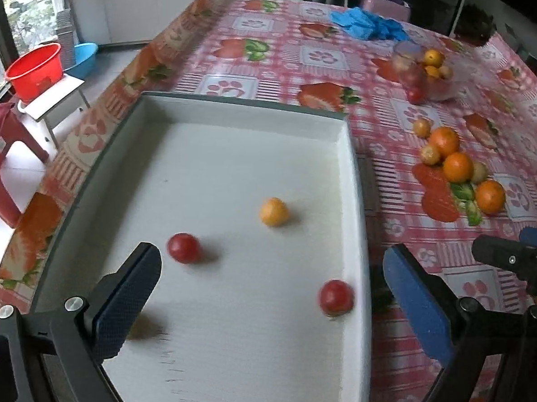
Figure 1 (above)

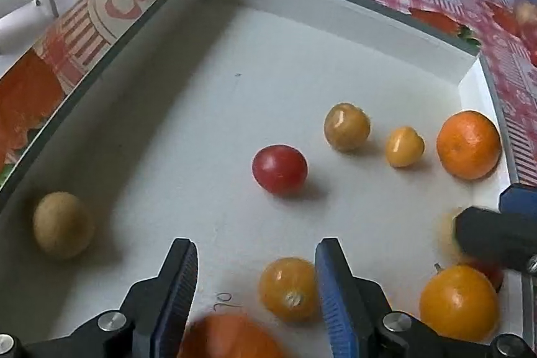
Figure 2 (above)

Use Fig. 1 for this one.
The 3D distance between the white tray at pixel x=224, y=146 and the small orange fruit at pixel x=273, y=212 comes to 94 millimeters.
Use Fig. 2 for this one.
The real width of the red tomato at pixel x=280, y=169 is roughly 24 millimeters.
